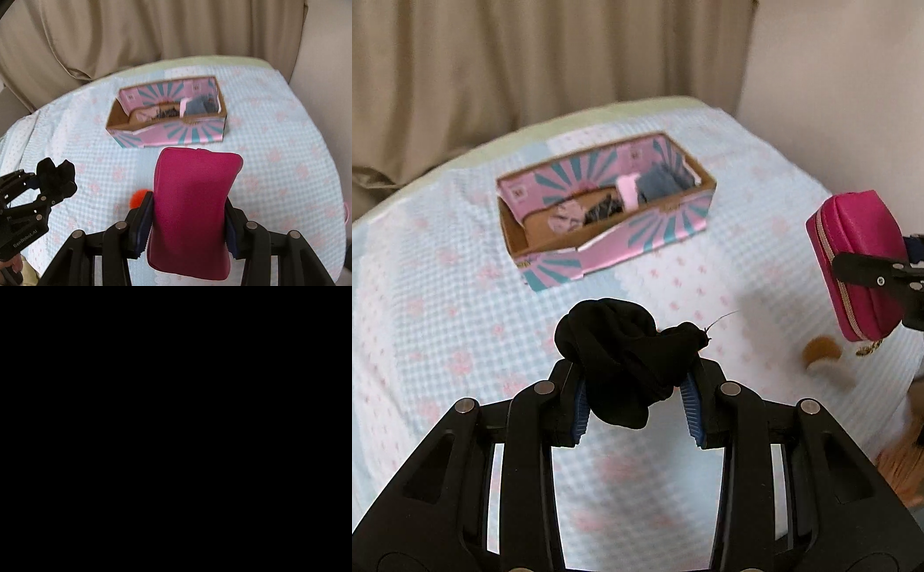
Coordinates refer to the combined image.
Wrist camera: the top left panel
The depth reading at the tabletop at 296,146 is 13.9 in.
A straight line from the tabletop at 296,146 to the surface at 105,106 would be 28.5 in long.
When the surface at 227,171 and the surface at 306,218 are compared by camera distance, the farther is the surface at 306,218.
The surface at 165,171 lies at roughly 4.1 in from the camera.
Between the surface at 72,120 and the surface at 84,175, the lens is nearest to the surface at 84,175.
